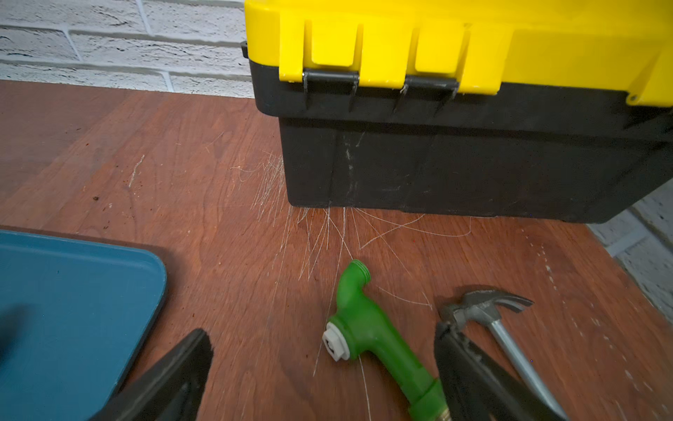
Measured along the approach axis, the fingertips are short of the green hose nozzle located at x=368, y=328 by 0.034 metres.
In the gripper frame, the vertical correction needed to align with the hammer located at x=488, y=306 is 0.043 metres down.
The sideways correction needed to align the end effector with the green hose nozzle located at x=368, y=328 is 0.024 metres right.
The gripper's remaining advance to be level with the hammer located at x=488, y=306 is 0.056 metres.
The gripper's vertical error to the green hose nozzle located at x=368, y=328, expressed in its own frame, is 0.036 metres down.
